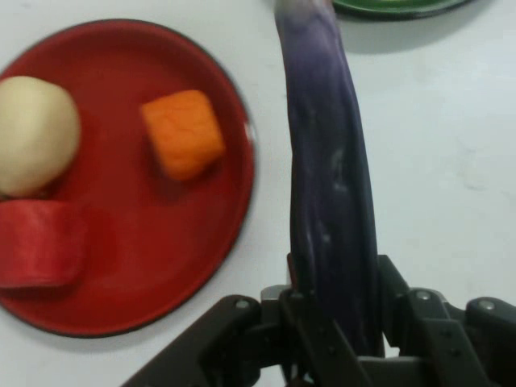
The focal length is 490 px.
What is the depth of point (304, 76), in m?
0.170
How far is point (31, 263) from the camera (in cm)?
33.6
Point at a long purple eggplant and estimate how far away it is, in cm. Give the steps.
Position in the image: (332, 217)
Edges: (292, 180), (368, 175)
Span in the image = √((368 − 292)² + (180 − 175)²) = 76 px
Physical span ≈ 2.7 cm
Depth = focal length × physical span ÷ span in the image = 490 × 2.7 ÷ 76 = 17.4 cm
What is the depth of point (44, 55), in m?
0.401
